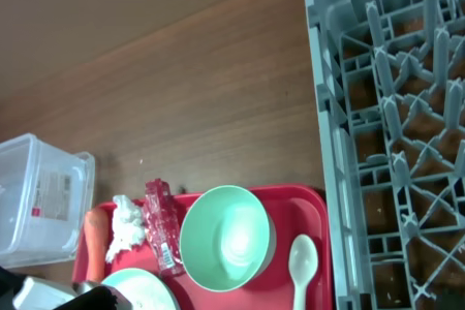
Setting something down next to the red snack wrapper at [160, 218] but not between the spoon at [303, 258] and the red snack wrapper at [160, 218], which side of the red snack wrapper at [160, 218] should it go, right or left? left
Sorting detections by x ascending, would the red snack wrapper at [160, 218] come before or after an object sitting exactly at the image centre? before
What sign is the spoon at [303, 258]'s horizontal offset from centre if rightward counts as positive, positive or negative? positive
